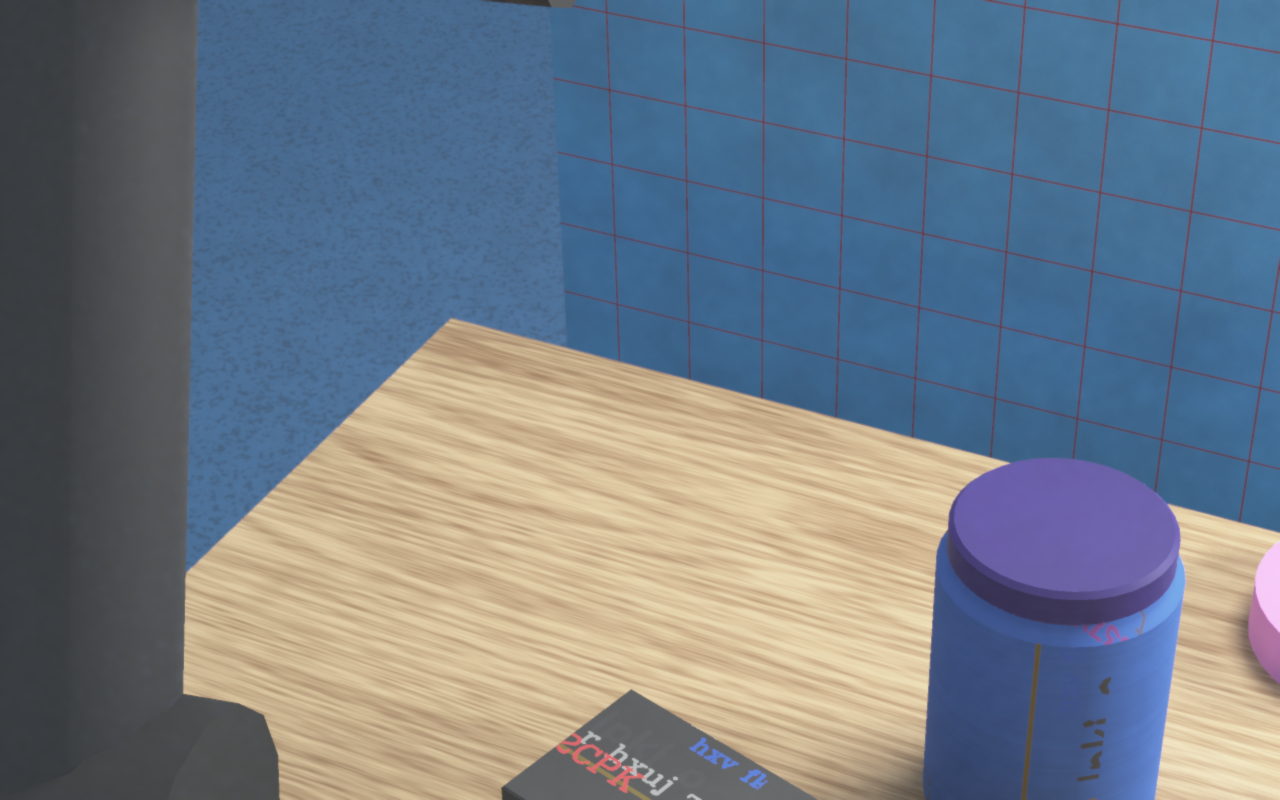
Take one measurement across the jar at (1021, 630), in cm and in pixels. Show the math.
Real size ≈ 8.5 cm
Edges: (932, 625), (1176, 640)
Apparent size = √((1176 - 932)² + (640 - 625)²) = 244 px
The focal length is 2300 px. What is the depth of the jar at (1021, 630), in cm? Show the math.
Distance from the camera = focal length × real size / apparent size = 2300 × 8.5 / 244 = 80.1 cm
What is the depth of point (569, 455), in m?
1.082
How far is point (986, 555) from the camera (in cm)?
79.8
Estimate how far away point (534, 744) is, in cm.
92.0
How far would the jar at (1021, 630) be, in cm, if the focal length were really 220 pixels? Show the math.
Distance from the camera = focal length × real size / apparent size = 220 × 8.5 / 244 = 7.7 cm
